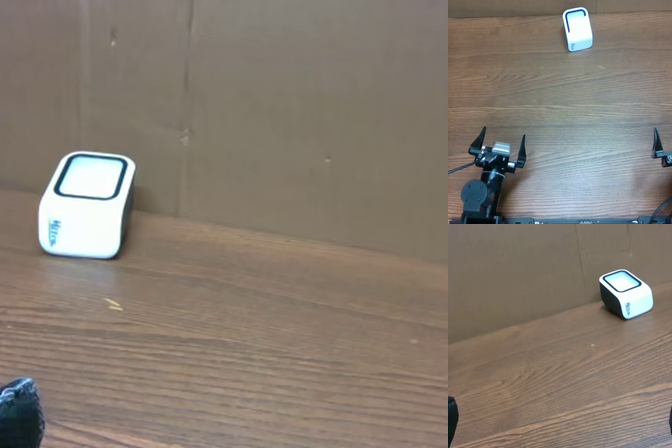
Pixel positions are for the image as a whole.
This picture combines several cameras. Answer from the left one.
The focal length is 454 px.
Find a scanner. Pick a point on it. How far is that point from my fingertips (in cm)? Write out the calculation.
Where the fingertips would meet: at (257, 404), depth ≈ 9.5 cm
Scanner: at (85, 205), depth ≈ 49.7 cm
Ahead = object depth - fingertip depth = 49.7 - 9.5 = 40.2 cm
Right of the fingertips ≈ -18.9 cm
Down from the fingertips ≈ -7.0 cm
Distance = √(ahead² + right² + down²) = √(40.2² + (-18.9)² + (-7.0)²) = 45.0 cm
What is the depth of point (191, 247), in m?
0.57
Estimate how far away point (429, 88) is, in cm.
54.6
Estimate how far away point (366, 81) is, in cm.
55.2
